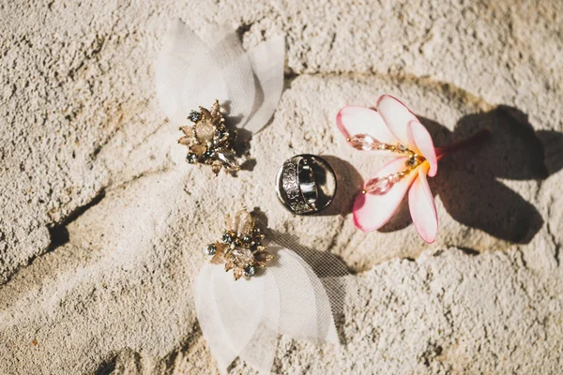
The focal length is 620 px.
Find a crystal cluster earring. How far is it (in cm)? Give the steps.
Pixel: (209, 140)
Edge pixels: (196, 111), (228, 171)
Size in the image = √((228 - 196)² + (171 - 111)²) = 68 px
True size ≈ 2.4 cm
Depth = focal length · true size / size in the image = 620 · 2.4 / 68 = 21.9 cm
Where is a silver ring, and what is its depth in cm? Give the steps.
Pixel: (306, 184)
Edge pixels: (298, 214), (312, 156)
Size in the image = √((312 - 298)² + (214 - 156)²) = 60 px
True size ≈ 2.1 cm
Depth = focal length · true size / size in the image = 620 · 2.1 / 60 = 21.7 cm
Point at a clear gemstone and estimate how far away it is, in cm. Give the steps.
Pixel: (364, 142)
Edge pixels: (349, 141), (381, 143)
Size in the image = √((381 - 349)² + (143 - 141)²) = 32 px
True size ≈ 1.1 cm
Depth = focal length · true size / size in the image = 620 · 1.1 / 32 = 21.3 cm
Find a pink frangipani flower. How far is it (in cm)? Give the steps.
Pixel: (396, 172)
Edge pixels: (377, 100), (426, 241)
Size in the image = √((426 - 377)² + (241 - 100)²) = 149 px
True size ≈ 5.2 cm
Depth = focal length · true size / size in the image = 620 · 5.2 / 149 = 21.6 cm
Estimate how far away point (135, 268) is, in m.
0.22
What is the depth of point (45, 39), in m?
0.22
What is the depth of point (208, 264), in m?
0.22
